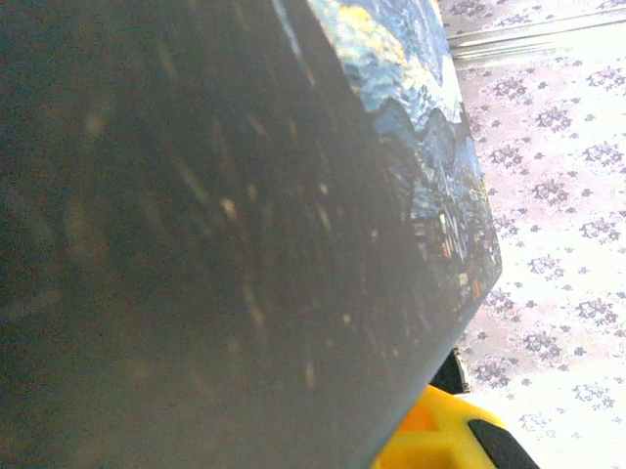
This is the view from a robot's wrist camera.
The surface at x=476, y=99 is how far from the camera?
0.660m.
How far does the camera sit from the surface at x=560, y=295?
0.565m or so.
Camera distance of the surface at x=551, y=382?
I'd say 0.555m.
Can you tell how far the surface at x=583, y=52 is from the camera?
That's 0.595m.
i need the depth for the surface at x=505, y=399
Roughly 0.578m.
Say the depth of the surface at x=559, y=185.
About 0.586m.
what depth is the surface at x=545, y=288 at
Roughly 0.575m from the viewpoint.
